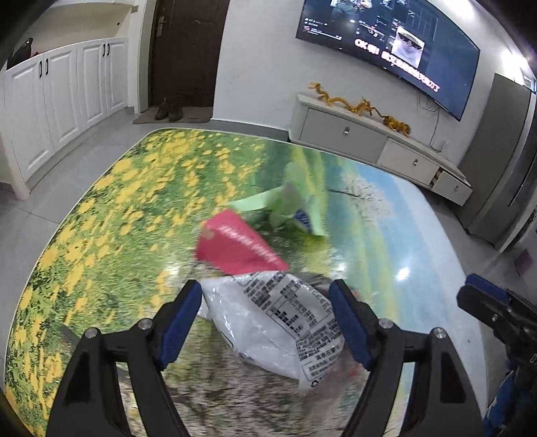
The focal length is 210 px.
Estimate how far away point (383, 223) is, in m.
0.25
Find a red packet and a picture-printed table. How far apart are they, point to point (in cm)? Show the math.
Red packet: at (235, 245), depth ≈ 14.7 cm
Picture-printed table: at (110, 215), depth ≈ 18.1 cm
Difference in the image plane ≈ 15.1 cm
Depth difference = 18.1 − 14.7 = 3.4 cm
Distance = √(difference in the image plane² + depth difference²) = √(15.1² + 3.4²) = 15.5 cm
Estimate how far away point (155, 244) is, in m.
0.17
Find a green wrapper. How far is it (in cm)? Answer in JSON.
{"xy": [289, 208], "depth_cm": 17.9}
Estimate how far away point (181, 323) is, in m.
0.08
